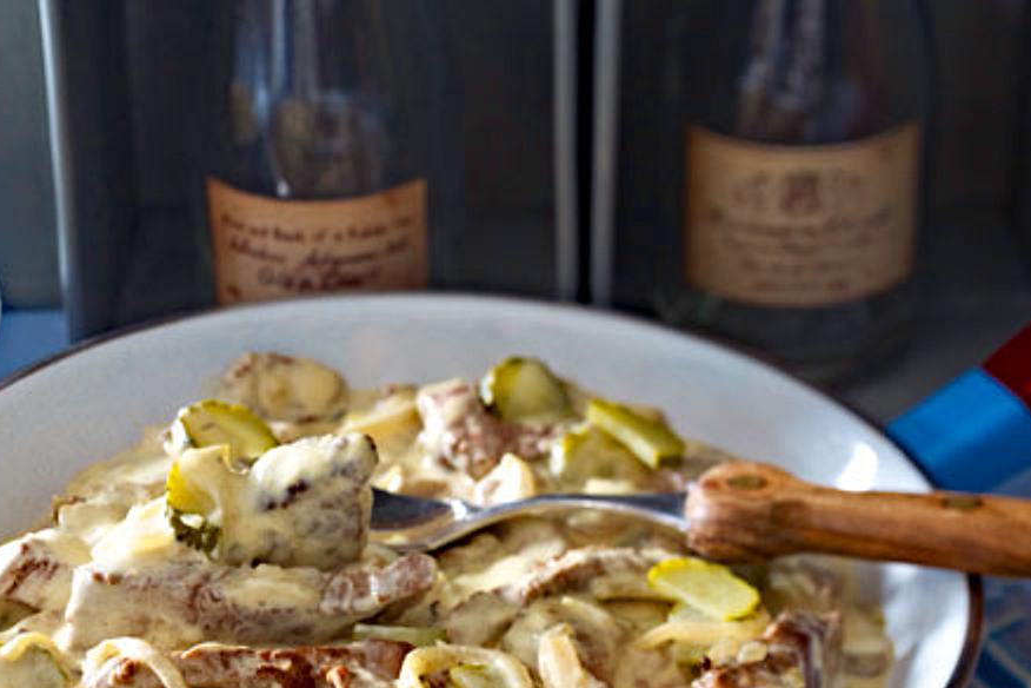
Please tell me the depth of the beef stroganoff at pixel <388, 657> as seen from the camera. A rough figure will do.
75 cm
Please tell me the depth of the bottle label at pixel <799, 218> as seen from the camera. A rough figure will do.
92 cm
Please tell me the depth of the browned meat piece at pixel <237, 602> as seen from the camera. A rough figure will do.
75 cm
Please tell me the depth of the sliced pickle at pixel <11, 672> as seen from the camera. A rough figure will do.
74 cm
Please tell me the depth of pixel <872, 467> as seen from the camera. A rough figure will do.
82 cm
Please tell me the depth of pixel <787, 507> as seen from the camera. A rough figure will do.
77 cm
